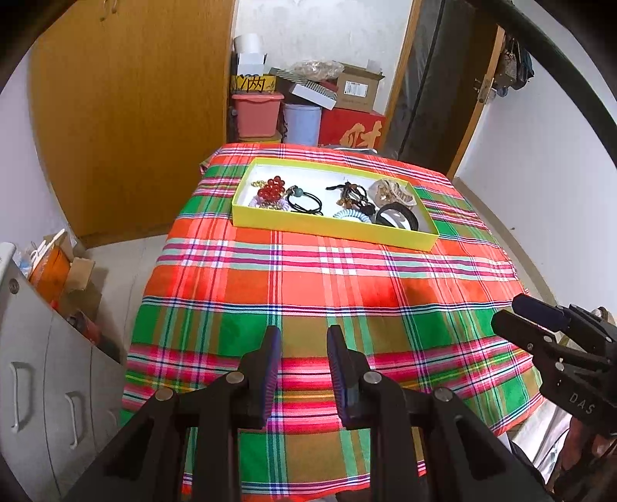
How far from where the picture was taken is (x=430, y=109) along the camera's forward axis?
1442mm

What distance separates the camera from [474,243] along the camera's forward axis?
354 mm

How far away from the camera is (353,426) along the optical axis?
6.7cm

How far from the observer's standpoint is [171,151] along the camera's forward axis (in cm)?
64.7

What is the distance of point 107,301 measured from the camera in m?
0.674

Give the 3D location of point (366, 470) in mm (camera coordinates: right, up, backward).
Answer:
(48, -158, -133)

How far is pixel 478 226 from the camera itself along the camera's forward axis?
0.397 meters

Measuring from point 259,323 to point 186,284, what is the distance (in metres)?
0.089

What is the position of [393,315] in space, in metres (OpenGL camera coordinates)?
(0.093, -0.049, -0.236)

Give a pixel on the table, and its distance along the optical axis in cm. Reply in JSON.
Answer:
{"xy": [309, 278], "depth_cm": 25.3}

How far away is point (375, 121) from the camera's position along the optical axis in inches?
43.62

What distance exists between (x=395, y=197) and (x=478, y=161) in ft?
6.392

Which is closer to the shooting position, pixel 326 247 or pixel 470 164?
pixel 326 247

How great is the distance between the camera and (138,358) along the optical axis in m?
0.164

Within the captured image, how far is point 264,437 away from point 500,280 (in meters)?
0.411

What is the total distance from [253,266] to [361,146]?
4.152 ft

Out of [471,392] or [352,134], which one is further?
[352,134]

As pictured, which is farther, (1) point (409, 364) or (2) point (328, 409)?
(1) point (409, 364)
